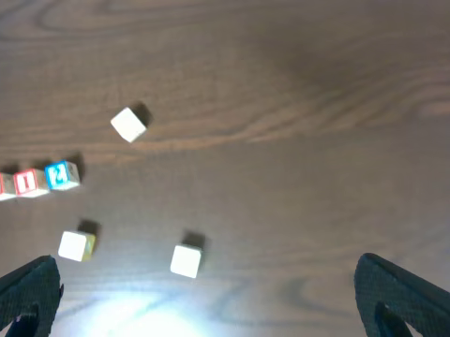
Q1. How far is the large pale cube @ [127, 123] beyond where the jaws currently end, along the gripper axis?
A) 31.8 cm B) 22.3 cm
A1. A) 31.8 cm

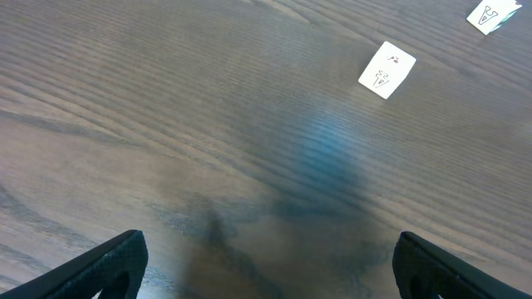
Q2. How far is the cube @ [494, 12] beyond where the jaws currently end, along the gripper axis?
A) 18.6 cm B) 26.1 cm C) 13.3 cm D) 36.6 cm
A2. B) 26.1 cm

